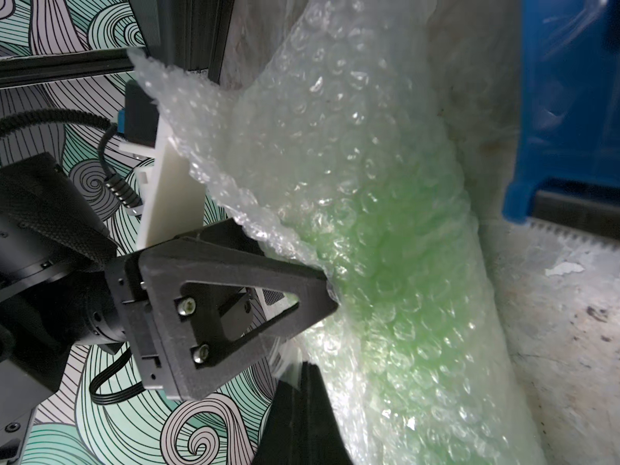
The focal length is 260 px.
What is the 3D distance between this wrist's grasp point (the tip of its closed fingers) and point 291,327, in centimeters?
2.0

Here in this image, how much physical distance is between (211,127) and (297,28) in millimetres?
47

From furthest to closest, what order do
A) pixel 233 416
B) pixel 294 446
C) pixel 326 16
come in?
pixel 233 416 → pixel 326 16 → pixel 294 446

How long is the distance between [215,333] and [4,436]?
0.162m

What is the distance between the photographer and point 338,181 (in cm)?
9.3

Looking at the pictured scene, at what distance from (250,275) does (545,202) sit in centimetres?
9.1

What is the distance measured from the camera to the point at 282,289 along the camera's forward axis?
0.105 metres

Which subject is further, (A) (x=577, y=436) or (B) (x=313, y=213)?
(A) (x=577, y=436)

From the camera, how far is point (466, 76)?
0.342 ft

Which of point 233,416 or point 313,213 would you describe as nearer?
point 313,213

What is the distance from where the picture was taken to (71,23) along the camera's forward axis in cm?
43.9

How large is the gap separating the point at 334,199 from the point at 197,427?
74.5 centimetres

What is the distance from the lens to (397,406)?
0.361ft

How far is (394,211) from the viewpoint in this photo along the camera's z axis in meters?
0.094

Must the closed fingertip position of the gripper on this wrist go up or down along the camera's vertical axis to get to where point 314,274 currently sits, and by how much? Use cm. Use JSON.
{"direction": "up", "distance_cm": 3.5}

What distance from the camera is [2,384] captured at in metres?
0.140

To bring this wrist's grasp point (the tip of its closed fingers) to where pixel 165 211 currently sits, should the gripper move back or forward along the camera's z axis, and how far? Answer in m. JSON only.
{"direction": "forward", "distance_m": 0.047}

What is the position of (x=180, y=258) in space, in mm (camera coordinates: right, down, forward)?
(-51, 10, 100)

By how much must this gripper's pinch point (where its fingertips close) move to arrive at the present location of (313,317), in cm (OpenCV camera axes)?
(0.6, -1.8, 1.2)

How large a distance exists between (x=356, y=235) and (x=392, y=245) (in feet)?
0.044

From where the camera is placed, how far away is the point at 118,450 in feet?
1.755

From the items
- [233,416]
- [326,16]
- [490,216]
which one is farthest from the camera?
[233,416]

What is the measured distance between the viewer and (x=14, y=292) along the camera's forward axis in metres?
0.143

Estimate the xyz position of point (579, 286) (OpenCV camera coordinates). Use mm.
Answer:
(96, 18, 99)

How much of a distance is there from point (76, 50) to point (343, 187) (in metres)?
0.704

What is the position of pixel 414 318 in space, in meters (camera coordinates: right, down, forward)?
(0.039, 0.030, 0.100)

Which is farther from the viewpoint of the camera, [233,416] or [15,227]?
[233,416]
